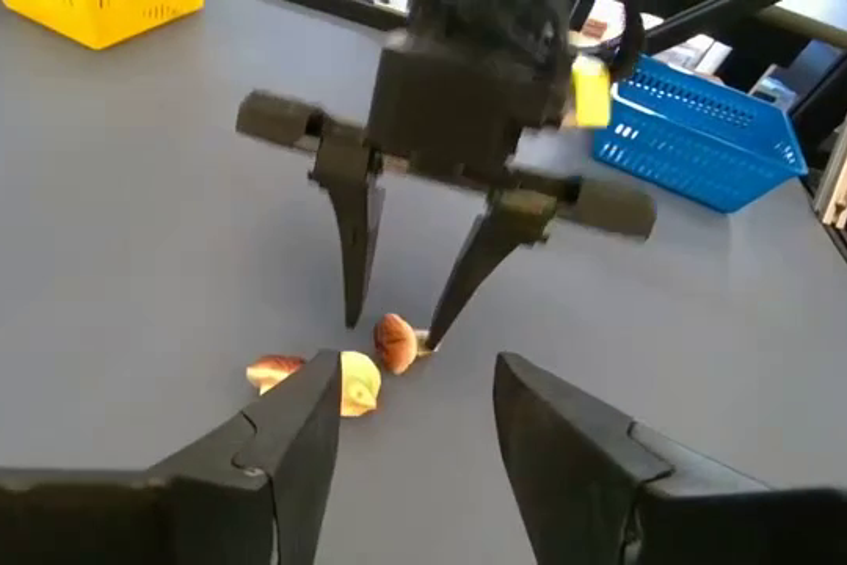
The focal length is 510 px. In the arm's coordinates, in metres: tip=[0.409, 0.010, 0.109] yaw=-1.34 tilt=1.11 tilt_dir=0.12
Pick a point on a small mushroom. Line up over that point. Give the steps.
Small mushroom: at (399, 339)
Where the gripper would land: (321, 541)
Offset right in the picture: about 0.027 m
Offset up in the picture: about 0.082 m
Picture right, in the arm's axes = (cos(yaw), sin(yaw)) = (cos(-1.34), sin(-1.34)) = (0.229, -0.973)
Picture up, in the arm's axes = (-sin(yaw), cos(yaw)) = (0.973, 0.229)
Move = offset right * picture right + offset up * picture up = 0.027 * (0.229, -0.973) + 0.082 * (0.973, 0.229) = (0.086, -0.007) m
Target = tip + move = (0.409, 0.010) + (0.086, -0.007) = (0.495, 0.003) m
Distance to move = sqrt(0.086^2 + (-0.007)^2) = 0.086 m
Lined up to begin with (within 0.02 m)? 0.086 >= 0.02, so no
